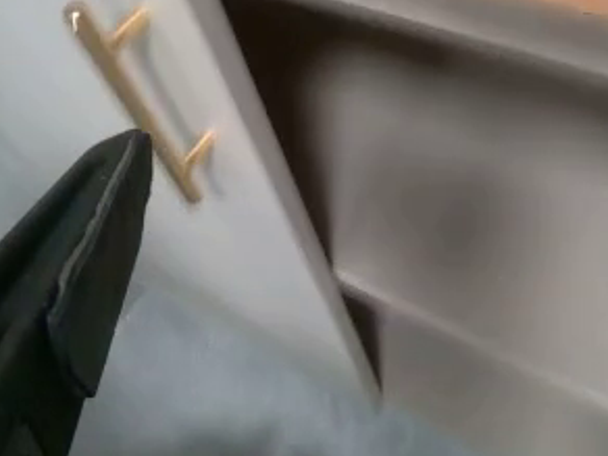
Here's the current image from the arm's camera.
What depth would a depth sensor at the camera report for point column 469, row 92? No need to be exact.
57 cm
Please report the distance between the lens and point column 313, row 404. No need to be exact.
87 cm
Depth-wise, point column 544, row 53 or point column 398, row 373: which comes first?
point column 544, row 53
Find which of point column 438, row 90 and point column 57, row 80 lies farther from the camera.
point column 438, row 90
